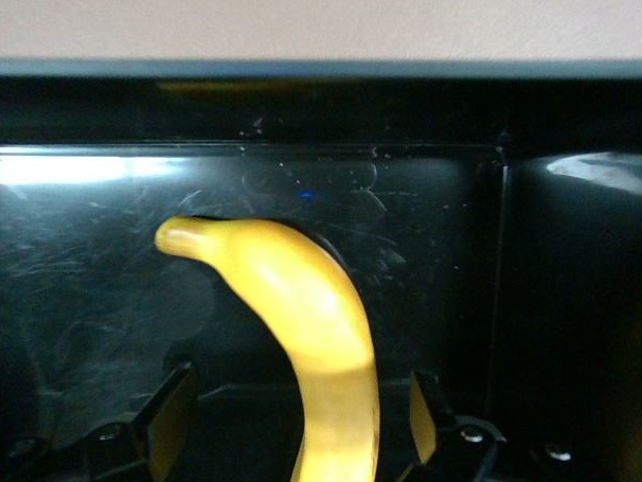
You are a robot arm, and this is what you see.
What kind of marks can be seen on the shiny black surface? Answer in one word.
Scratches
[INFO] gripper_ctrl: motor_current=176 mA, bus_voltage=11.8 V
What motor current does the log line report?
176 mA
Depth order question: does point column 518, row 332 come after the banana located at column 316, row 335 going away from the camera? Write 1 for yes and 0 for no.
1
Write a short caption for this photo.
Banana in a black bin
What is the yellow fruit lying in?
A shiny black container
